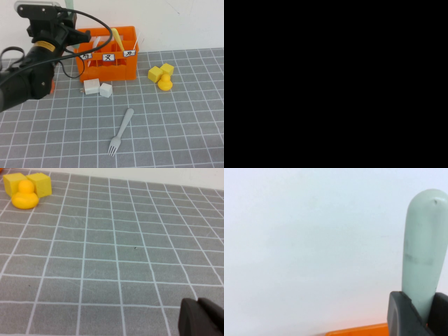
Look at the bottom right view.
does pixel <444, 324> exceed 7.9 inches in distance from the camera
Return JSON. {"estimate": false}
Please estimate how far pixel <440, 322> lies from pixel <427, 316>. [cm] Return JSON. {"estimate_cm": 1.2}
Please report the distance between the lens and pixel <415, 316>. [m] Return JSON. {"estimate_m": 0.085}
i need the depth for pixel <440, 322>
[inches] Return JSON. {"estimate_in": 3.9}
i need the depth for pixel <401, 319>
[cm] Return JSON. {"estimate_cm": 8.2}
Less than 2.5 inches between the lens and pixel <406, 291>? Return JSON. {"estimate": false}
